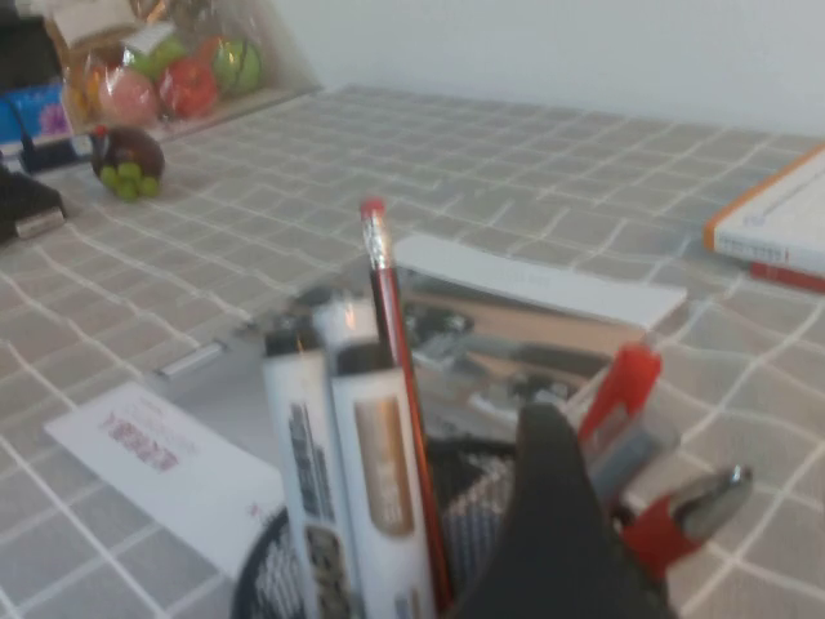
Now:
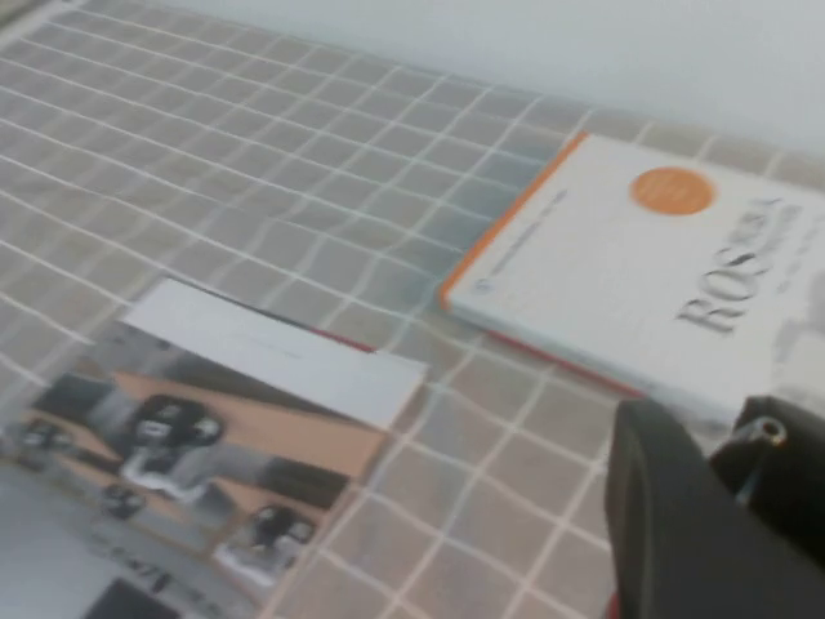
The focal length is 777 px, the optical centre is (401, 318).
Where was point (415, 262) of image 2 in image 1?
[664, 228]
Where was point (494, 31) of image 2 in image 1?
[736, 73]
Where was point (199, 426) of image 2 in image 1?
[447, 321]
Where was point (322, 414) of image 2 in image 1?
[575, 317]
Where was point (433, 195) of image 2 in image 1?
[677, 189]
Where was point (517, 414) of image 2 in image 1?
[796, 329]
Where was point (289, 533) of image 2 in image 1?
[546, 389]
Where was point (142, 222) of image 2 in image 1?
[390, 204]
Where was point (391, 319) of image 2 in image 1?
[642, 262]
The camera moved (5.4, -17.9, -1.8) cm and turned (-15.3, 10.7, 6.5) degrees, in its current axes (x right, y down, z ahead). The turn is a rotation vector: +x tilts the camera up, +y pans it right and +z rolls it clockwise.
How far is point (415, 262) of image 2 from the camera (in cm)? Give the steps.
In image 1: (664, 228)
Lens distortion: small
Corrected for the turn = (664, 228) rotated by (15.3, -10.7, -6.5) degrees = (499, -8)
Disparity in y = -8 - 262 = -270 px
Pixels from centre = -8 - 318 = -326 px
Depth = (focal length · move down - pixels from centre · move ahead) / disparity = (777 · (-17.9) - (-326) · (-1.8)) / (-270) = (-13908.3 - 586.8) / (-270) = -14495.1 / (-270) = 53.7 cm
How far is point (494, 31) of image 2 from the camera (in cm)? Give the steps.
In image 1: (736, 73)
Lens distortion: small
Corrected for the turn = (736, 73) rotated by (15.3, -10.7, -6.5) degrees = (564, -191)
Disparity in y = -191 - 31 = -222 px
Pixels from centre = -191 - 318 = -509 px
Depth = (focal length · move down - pixels from centre · move ahead) / disparity = (777 · (-17.9) - (-509) · (-1.8)) / (-222) = (-13908.3 - 916.2) / (-222) = -14824.5 / (-222) = 66.8 cm
